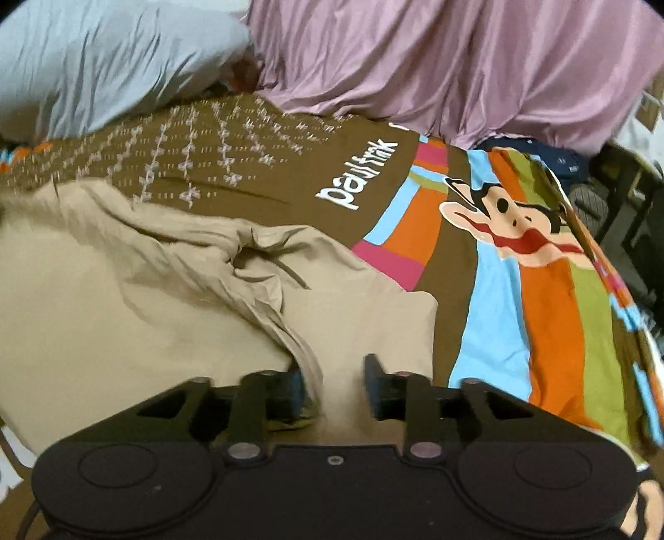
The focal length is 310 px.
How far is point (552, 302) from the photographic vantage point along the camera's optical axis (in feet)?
1.07

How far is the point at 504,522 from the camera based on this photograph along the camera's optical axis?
3.3cm

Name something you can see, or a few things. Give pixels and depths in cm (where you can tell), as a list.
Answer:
- patterned bedspread [548, 316]: 30.7 cm
- tan garment [174, 308]

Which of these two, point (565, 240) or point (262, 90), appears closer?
point (565, 240)

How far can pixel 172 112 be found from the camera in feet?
2.22

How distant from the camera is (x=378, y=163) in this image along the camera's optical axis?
2.004 feet

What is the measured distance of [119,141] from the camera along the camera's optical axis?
0.51 m

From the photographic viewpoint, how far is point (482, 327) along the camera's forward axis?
30.1cm

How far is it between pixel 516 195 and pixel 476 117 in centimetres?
53.7

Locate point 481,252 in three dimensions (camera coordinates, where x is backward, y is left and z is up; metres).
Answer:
(-0.423, -0.215, 0.051)

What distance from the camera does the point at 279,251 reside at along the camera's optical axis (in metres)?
0.30

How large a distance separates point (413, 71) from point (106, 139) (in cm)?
100.8

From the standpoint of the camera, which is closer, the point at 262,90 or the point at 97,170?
the point at 97,170

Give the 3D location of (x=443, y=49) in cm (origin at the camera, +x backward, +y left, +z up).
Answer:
(-82.0, -38.4, 85.4)

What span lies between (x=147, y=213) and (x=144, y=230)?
22 mm

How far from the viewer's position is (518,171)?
2.339ft

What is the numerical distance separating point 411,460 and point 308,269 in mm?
257
